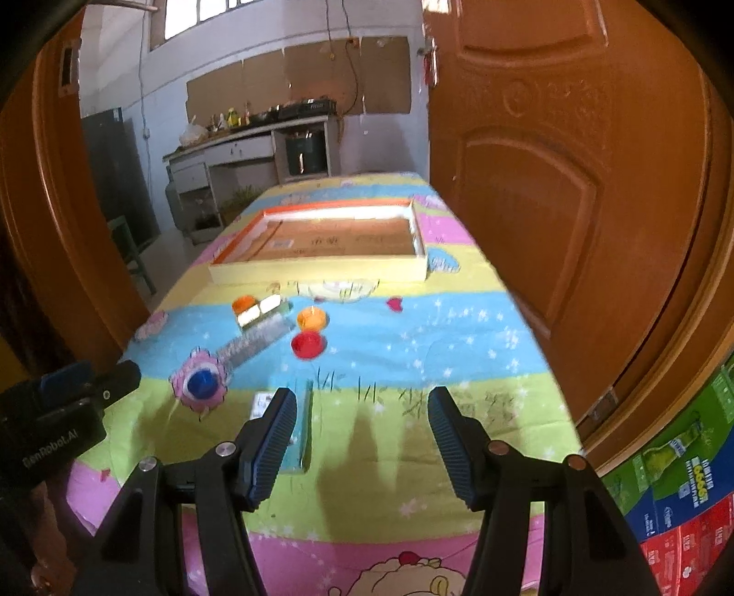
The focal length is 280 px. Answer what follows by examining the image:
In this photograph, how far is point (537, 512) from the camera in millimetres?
139

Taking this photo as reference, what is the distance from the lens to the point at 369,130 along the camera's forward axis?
1.73 m

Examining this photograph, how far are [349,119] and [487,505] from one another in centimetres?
221.2

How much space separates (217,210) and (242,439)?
204.7 cm

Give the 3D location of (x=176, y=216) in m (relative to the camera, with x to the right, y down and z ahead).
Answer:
(-1.577, -0.869, 1.860)

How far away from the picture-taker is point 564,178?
1.289ft

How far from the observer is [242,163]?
5.591 ft

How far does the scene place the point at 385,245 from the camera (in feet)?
1.36

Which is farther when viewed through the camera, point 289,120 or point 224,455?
point 289,120

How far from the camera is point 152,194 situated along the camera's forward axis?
2.02 m

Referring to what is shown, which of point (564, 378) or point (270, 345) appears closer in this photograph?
point (270, 345)

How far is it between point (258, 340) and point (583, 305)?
0.57m

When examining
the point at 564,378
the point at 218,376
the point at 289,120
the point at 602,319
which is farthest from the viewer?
the point at 289,120

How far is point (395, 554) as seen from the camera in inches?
5.19

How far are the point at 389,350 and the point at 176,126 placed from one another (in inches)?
108.83

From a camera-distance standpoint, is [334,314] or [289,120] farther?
[289,120]

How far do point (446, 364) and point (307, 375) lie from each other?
127mm

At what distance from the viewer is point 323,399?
0.23m

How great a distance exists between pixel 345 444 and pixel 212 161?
6.329 feet

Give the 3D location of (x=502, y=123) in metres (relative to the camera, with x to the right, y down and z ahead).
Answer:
(0.323, -0.465, 0.484)

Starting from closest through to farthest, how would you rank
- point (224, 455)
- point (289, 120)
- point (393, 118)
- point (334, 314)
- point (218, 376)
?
point (224, 455) → point (218, 376) → point (334, 314) → point (289, 120) → point (393, 118)

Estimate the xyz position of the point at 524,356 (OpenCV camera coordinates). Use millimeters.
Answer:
(158, 36, 246)

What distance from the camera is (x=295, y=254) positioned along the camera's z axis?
411 millimetres
